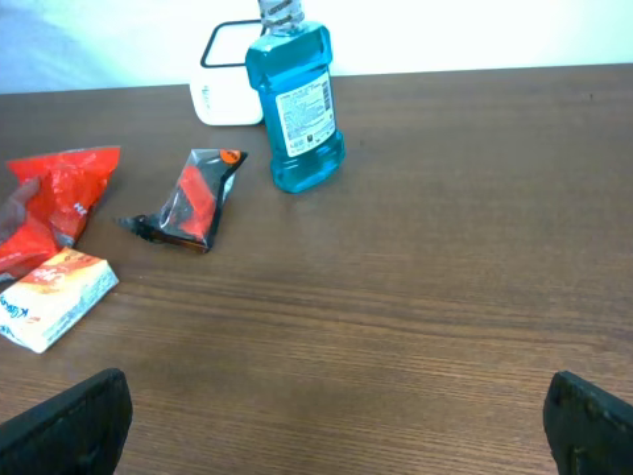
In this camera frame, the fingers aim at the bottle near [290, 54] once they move up.
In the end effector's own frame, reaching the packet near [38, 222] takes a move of 0.254 metres left, 0.068 metres down and 0.259 metres forward.
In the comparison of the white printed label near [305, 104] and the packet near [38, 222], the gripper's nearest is the white printed label.
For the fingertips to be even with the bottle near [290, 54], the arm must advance 0.287 metres.
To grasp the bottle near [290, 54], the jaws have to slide left.
